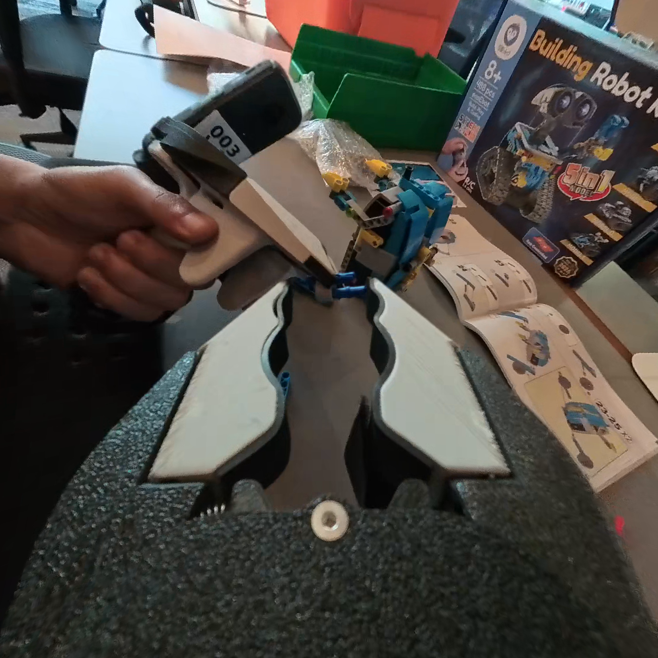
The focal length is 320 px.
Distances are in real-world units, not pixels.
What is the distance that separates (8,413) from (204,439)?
0.652 feet

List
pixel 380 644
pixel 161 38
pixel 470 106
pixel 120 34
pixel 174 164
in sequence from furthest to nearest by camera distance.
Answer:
pixel 120 34
pixel 161 38
pixel 470 106
pixel 174 164
pixel 380 644

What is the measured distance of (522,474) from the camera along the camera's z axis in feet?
0.205

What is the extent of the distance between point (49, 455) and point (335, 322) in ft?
0.726

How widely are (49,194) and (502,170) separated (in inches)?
21.24

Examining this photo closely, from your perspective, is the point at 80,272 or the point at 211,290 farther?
the point at 211,290

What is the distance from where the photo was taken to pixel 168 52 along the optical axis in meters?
0.515

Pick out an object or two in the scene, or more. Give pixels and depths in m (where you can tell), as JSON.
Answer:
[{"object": "open instruction booklet", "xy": [531, 351], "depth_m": 0.336}, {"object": "clear bag", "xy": [332, 145]}, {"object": "kit box", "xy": [597, 133], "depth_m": 0.359}, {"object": "green bin", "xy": [378, 95], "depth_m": 0.472}]

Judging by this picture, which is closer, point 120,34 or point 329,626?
point 329,626

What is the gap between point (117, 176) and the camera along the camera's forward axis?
0.558 feet

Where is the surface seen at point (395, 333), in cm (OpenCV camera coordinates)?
(2.1, 0.1, 10.0)

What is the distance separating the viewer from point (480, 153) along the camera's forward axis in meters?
0.494

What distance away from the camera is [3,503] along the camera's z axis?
6.64 inches

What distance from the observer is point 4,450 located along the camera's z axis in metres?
0.180

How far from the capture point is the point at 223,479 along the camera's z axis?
65 mm

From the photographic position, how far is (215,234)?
161 millimetres

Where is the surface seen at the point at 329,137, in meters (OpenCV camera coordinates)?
(0.002, -0.267, 0.432)

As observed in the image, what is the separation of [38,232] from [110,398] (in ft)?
0.349
